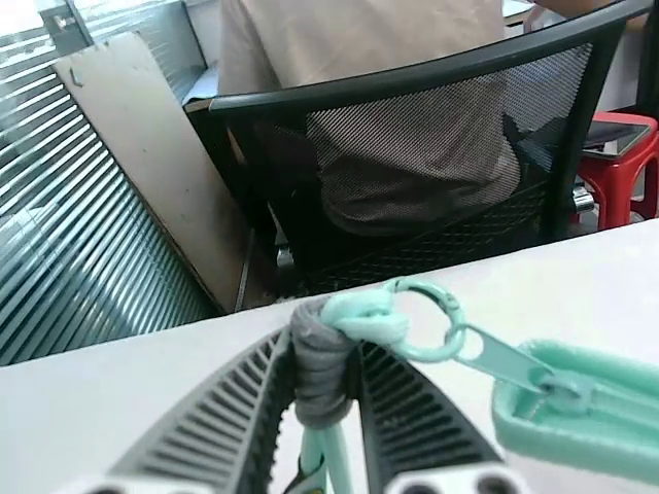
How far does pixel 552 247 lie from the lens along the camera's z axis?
1.462ft

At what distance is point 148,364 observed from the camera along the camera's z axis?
49.2cm

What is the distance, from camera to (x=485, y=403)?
0.335 meters

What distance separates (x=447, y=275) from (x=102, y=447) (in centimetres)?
35.6

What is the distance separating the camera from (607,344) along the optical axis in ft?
1.128

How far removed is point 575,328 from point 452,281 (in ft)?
0.384

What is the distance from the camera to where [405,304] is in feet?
1.454

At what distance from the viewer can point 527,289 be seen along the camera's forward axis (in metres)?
0.413

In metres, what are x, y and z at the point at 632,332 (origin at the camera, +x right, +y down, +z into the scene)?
(0.222, 0.066, 0.345)

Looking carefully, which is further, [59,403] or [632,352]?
[59,403]

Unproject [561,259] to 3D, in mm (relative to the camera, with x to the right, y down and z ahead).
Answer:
(210, 14, 428)

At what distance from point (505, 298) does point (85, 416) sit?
1.358ft

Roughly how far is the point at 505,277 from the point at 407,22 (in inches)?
14.33

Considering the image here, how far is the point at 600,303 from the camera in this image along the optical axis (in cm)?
37.5

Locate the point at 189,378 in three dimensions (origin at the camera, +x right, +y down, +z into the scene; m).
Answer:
(-0.139, 0.131, 0.454)

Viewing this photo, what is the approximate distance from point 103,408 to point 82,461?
0.188 feet

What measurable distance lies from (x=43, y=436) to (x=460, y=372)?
1.311 feet

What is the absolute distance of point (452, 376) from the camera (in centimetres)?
36.3

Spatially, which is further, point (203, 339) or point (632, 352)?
point (203, 339)

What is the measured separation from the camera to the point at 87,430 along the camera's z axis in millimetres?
441
